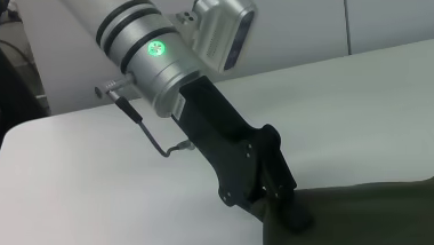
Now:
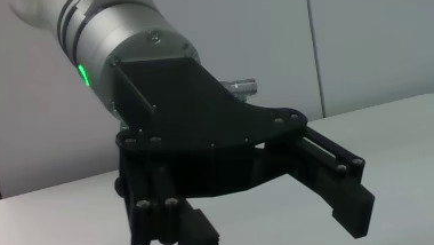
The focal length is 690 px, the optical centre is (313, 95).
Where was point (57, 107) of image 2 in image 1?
hidden
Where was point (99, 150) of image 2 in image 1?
hidden
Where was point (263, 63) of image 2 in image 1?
[292, 0]
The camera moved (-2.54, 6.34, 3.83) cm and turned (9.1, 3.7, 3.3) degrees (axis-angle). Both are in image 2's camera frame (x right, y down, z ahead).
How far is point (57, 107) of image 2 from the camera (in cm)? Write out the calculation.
In image 1: hidden, so can't triangulate
Estimated depth ~ 82.2 cm
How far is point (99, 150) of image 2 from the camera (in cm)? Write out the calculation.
In image 1: hidden, so can't triangulate
Estimated depth ~ 85.2 cm
